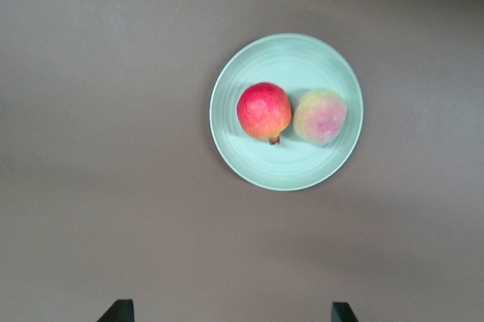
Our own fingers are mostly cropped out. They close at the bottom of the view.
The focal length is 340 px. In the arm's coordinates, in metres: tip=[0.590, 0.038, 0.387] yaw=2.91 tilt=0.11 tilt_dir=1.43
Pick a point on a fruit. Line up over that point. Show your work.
Fruit: pixel (264, 110)
Spot straight below the gripper: (245, 174)
Gap right in the image ≈ 0.027 m
Gap up in the image ≈ 0.097 m
Image right, in the arm's axes = (cos(yaw), sin(yaw)) = (cos(2.91), sin(2.91)) = (-0.973, 0.230)
Image up, in the arm's axes = (-sin(yaw), cos(yaw)) = (-0.230, -0.973)
Move = gap right · image right + gap up · image up = 0.027 · (-0.973, 0.230) + 0.097 · (-0.230, -0.973) = (-0.049, -0.088) m
Target = tip + move = (0.590, 0.038) + (-0.049, -0.088) = (0.541, -0.050) m
Distance to move = √((-0.049)² + (-0.088)²) = 0.101 m
Lined up before the move (within 0.02 m)? 0.101 ≥ 0.02, so no
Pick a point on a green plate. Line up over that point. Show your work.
Green plate: pixel (299, 62)
Spot straight below the gripper: (245, 174)
Gap right in the image ≈ 0.081 m
Gap up in the image ≈ 0.165 m
Image right, in the arm's axes = (cos(yaw), sin(yaw)) = (cos(2.91), sin(2.91)) = (-0.973, 0.230)
Image up, in the arm's axes = (-sin(yaw), cos(yaw)) = (-0.230, -0.973)
Move = gap right · image right + gap up · image up = 0.081 · (-0.973, 0.230) + 0.165 · (-0.230, -0.973) = (-0.117, -0.142) m
Target = tip + move = (0.590, 0.038) + (-0.117, -0.142) = (0.473, -0.104) m
Distance to move = √((-0.117)² + (-0.142)²) = 0.184 m
Lined up before the move (within 0.02 m)? 0.184 ≥ 0.02, so no
